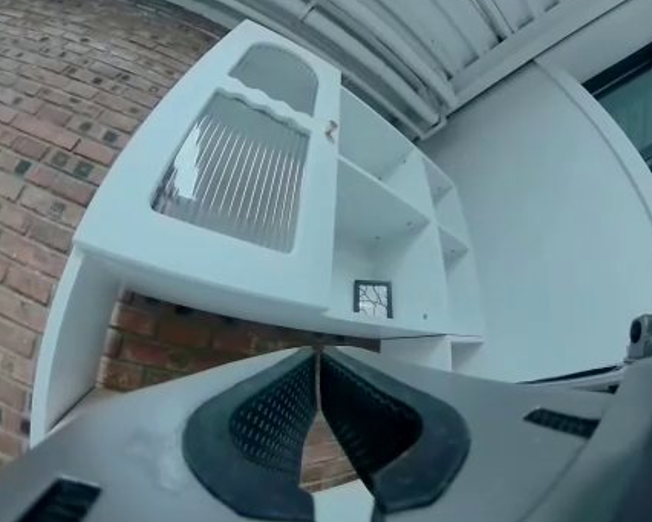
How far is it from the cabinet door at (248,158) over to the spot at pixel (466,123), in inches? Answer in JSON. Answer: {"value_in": 65}
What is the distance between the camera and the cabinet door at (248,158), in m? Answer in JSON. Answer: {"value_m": 0.29}
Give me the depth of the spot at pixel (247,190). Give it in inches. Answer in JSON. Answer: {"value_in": 11}
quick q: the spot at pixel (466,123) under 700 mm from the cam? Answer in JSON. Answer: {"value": false}
